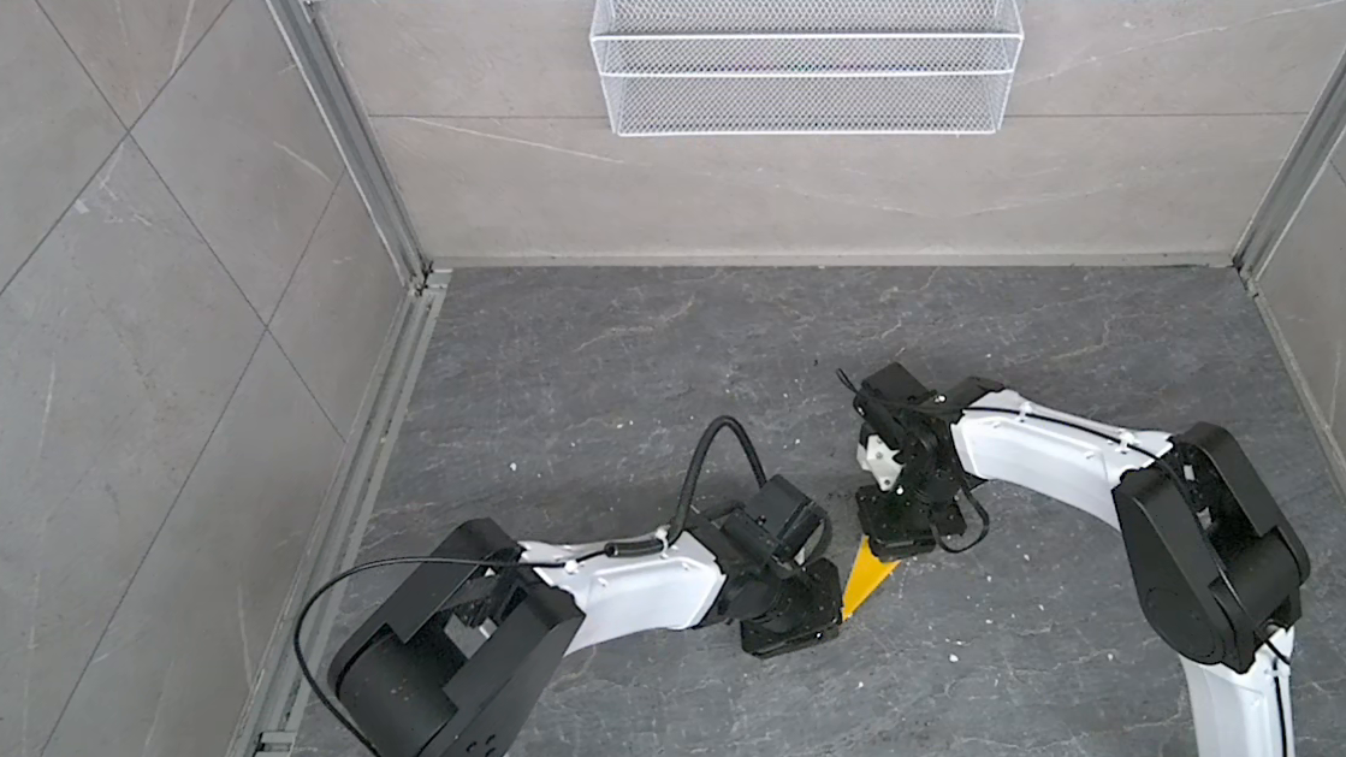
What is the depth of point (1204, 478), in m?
0.590
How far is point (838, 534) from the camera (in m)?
0.965
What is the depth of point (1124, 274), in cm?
123.0
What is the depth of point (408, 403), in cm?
109.1
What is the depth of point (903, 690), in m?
0.860
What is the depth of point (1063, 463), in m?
0.621
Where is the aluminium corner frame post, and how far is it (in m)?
(427, 284), 1.249 m
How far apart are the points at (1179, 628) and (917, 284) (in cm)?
71.1
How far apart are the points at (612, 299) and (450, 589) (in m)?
0.731
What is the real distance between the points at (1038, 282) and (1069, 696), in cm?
56.8
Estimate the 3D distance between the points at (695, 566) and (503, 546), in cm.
16.5
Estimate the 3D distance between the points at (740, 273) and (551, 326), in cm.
26.6
